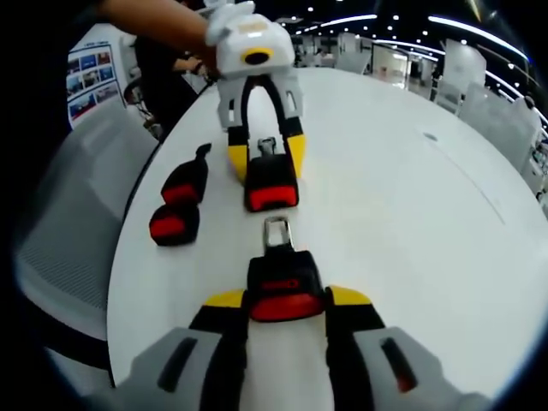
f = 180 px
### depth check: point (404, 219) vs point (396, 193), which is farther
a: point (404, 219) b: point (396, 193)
b

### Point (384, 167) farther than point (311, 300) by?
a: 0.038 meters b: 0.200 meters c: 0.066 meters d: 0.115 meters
d

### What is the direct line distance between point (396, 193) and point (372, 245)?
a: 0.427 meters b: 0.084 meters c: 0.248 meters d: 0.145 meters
b

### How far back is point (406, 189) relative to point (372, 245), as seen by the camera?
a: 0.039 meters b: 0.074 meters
a

